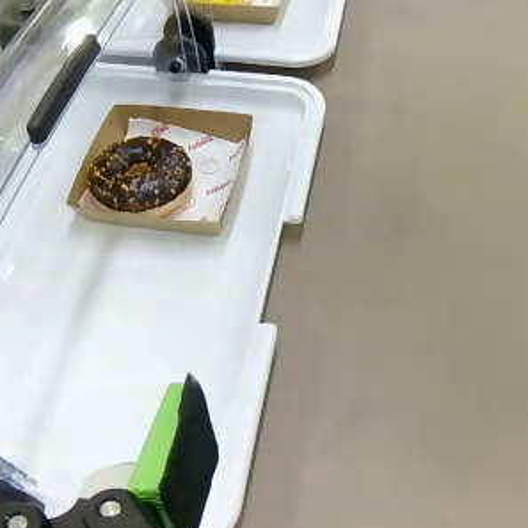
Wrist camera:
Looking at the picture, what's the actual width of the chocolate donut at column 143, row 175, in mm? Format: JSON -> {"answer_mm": 91}
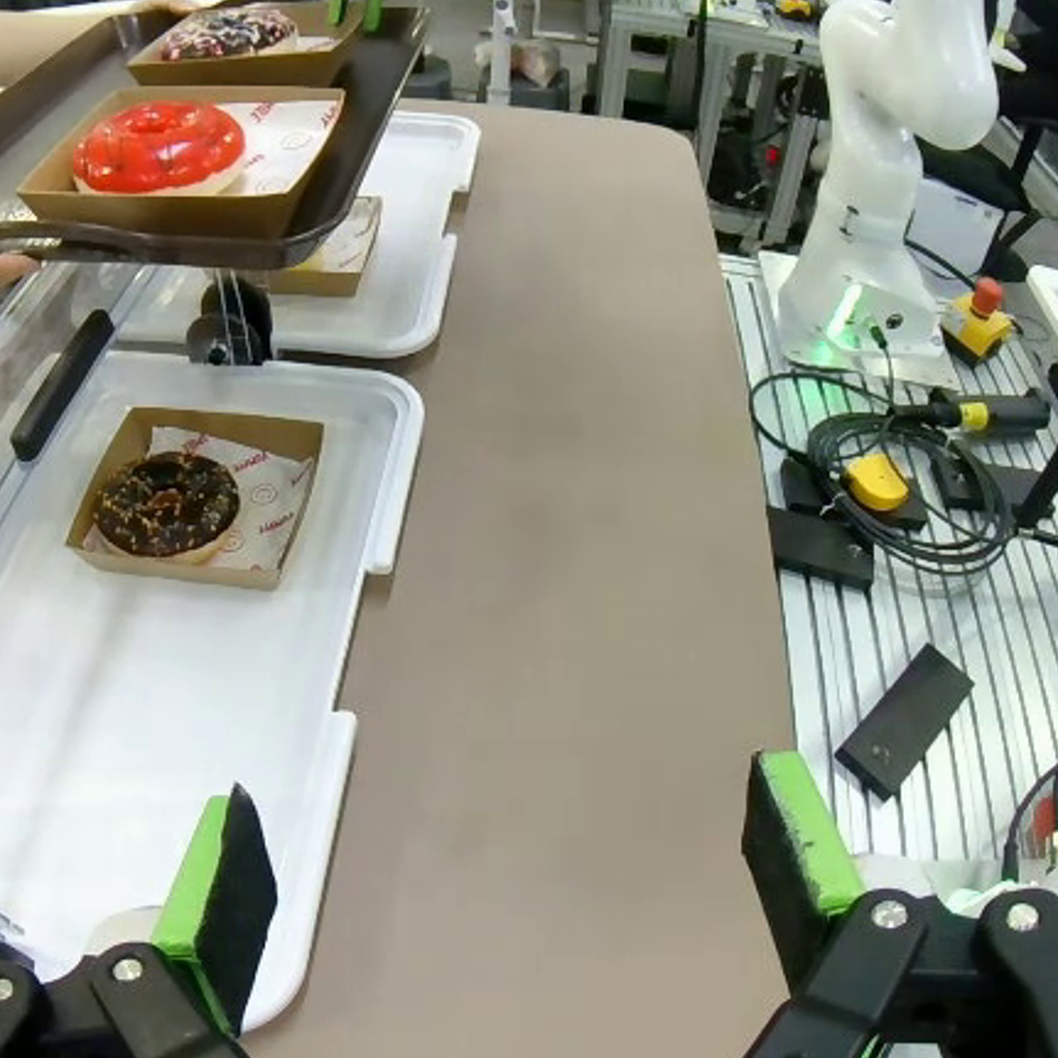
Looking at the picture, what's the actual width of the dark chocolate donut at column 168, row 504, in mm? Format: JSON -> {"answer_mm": 92}
